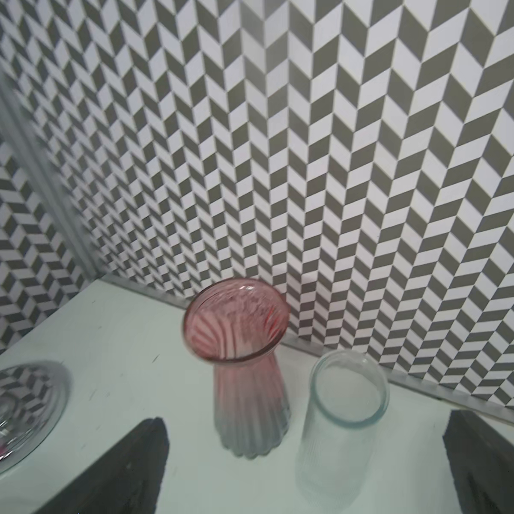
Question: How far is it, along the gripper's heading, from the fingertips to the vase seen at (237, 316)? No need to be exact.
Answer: 173mm

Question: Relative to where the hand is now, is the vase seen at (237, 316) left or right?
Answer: left

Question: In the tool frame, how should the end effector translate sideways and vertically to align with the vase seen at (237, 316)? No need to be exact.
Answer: left: 44mm, down: 84mm

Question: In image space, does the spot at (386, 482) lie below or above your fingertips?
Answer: below

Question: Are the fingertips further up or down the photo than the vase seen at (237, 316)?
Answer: down

